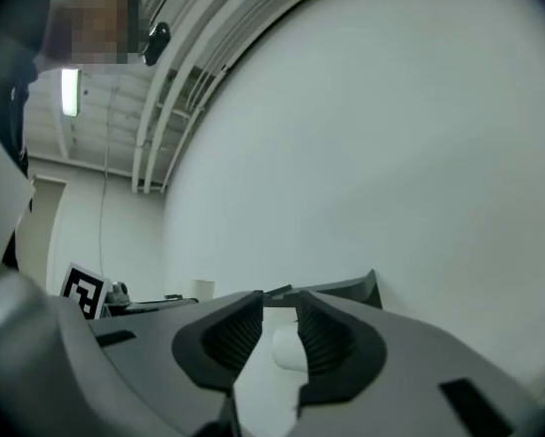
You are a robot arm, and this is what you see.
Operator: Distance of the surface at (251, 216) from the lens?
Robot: The camera is 425 millimeters from the surface at (251, 216).
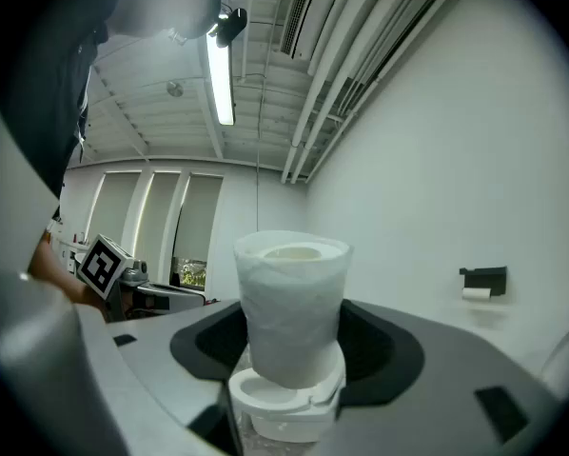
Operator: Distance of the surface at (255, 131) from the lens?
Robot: The camera is 1870 millimeters from the surface at (255, 131).
